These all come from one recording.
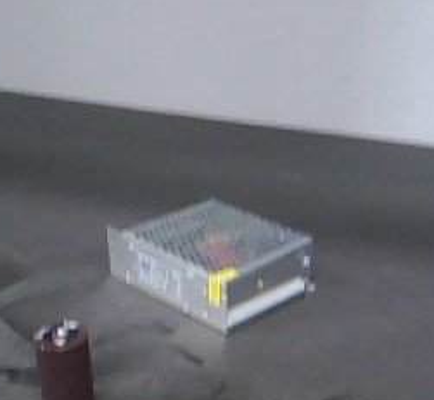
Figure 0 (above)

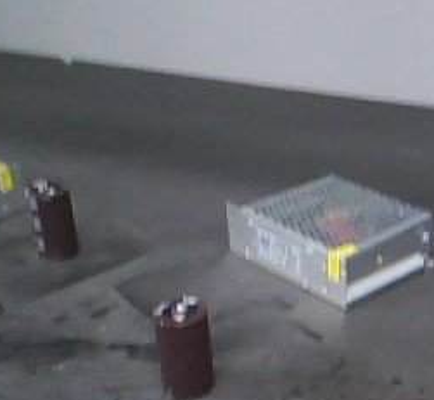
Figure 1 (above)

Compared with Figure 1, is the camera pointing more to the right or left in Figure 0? Right
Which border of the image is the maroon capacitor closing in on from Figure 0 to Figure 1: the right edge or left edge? Right edge
